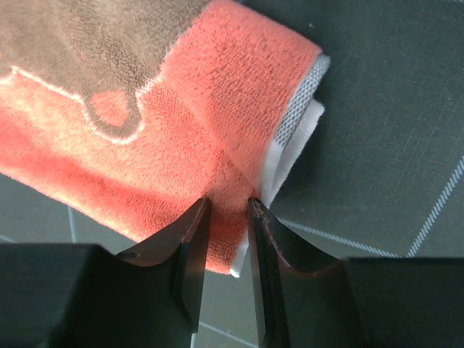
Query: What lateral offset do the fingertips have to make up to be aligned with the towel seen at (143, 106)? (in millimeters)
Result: left by 40 millimeters
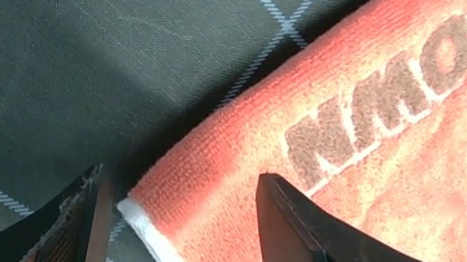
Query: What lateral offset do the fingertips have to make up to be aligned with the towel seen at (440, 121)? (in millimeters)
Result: right by 106 millimeters
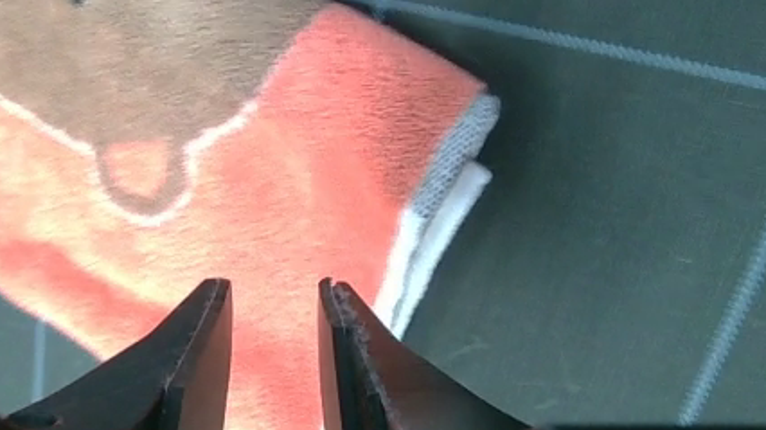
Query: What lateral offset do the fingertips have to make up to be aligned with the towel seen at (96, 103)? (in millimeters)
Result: left by 53 millimeters
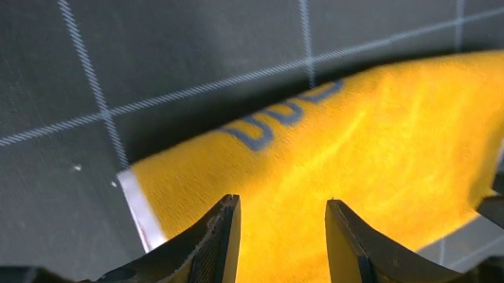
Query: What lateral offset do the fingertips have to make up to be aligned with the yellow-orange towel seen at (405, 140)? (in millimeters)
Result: right by 73 millimeters
